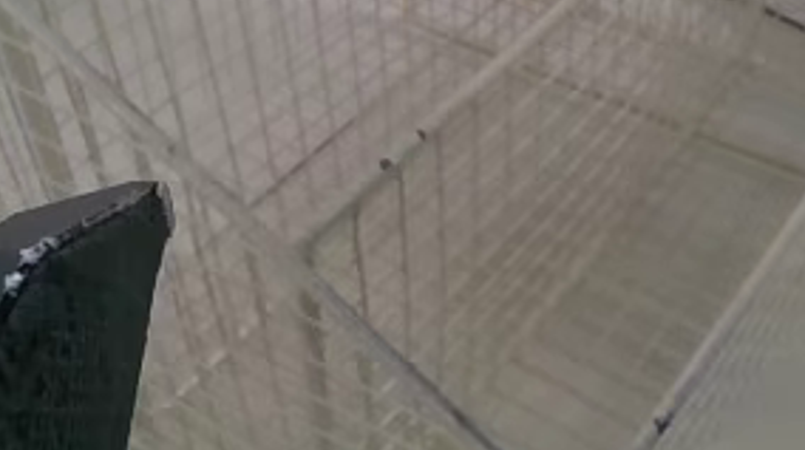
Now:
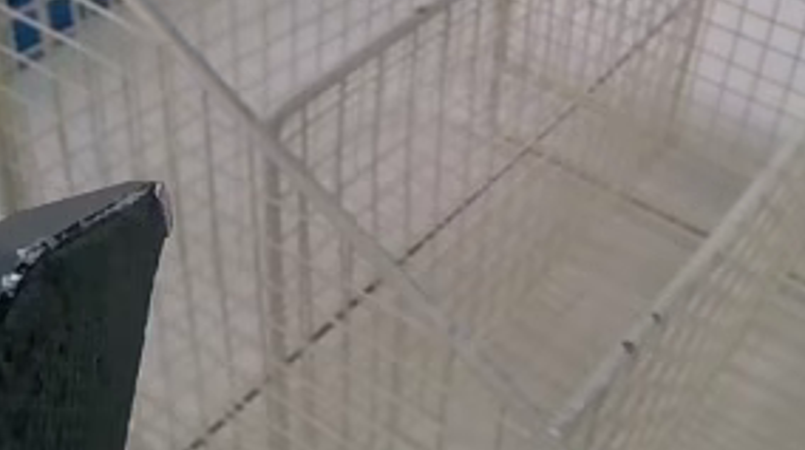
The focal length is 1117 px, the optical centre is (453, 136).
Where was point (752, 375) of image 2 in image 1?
[666, 240]
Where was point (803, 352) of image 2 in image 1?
[723, 215]
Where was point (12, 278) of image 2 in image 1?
on the gripper
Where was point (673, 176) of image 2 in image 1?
[593, 51]
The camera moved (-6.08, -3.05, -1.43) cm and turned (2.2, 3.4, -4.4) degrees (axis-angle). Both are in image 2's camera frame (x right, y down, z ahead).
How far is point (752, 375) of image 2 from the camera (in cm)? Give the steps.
Match in image 1: (666, 240)
Lens distortion: small
Without the rotation = (666, 240) rotated by (-2.2, -3.4, 4.4) degrees = (589, 296)
Parallax in x = 589 - 752 = -163 px
Pixels from centre = 589 - 453 = 136 px
Depth = (focal length × move right - pixels from centre × move ahead) / parallax = (1117 × (-6.08) - 136 × (-1.43)) / (-163) = (-6791.36 - (-194.48)) / (-163) = -6596.88 / (-163) = 40.5 cm
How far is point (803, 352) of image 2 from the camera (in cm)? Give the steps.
Match in image 1: (723, 215)
Lens distortion: small
Without the rotation = (723, 215) rotated by (-2.2, -3.4, 4.4) degrees = (646, 275)
Parallax in x = 646 - 803 = -157 px
Pixels from centre = 646 - 453 = 193 px
Depth = (focal length × move right - pixels from centre × move ahead) / parallax = (1117 × (-6.08) - 193 × (-1.43)) / (-157) = (-6791.36 - (-275.99)) / (-157) = -6515.37 / (-157) = 41.5 cm
